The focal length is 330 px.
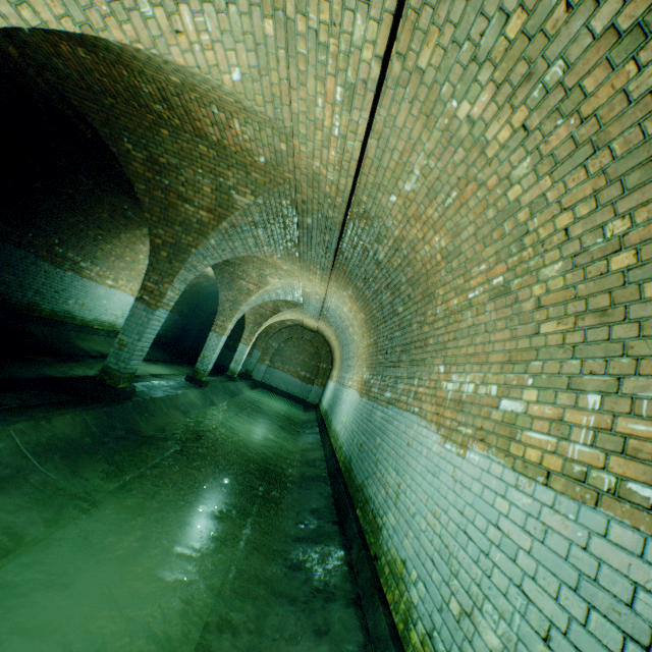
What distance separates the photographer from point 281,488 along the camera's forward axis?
612cm

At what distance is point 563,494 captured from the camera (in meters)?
1.70

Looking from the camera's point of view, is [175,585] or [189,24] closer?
[189,24]

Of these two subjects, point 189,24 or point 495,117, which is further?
point 189,24

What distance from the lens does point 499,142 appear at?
2.35 meters

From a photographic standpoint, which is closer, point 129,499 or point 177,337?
point 129,499

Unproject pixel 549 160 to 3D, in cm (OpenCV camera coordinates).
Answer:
(140, -104, 204)

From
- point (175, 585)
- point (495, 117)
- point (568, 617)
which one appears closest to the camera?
point (568, 617)

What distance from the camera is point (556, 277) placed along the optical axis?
214 centimetres

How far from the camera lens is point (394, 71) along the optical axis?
264 cm

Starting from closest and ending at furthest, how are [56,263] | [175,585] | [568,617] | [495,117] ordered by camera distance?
[568,617], [495,117], [175,585], [56,263]

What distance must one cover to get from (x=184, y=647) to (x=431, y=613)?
1.94 m

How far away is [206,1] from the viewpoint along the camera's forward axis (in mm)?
2510

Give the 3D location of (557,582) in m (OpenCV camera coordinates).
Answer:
(1.11, 1.22, 1.56)

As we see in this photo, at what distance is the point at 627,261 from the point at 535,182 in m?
0.83

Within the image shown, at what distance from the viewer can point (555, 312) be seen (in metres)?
2.13

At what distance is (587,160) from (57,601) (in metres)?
4.70

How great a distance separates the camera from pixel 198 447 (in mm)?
6832

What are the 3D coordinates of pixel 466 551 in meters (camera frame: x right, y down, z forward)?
(0.97, 1.56, 2.25)

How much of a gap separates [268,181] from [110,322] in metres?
11.6

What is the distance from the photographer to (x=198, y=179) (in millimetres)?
5457

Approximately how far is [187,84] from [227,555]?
5488 mm

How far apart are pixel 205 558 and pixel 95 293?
11.3m
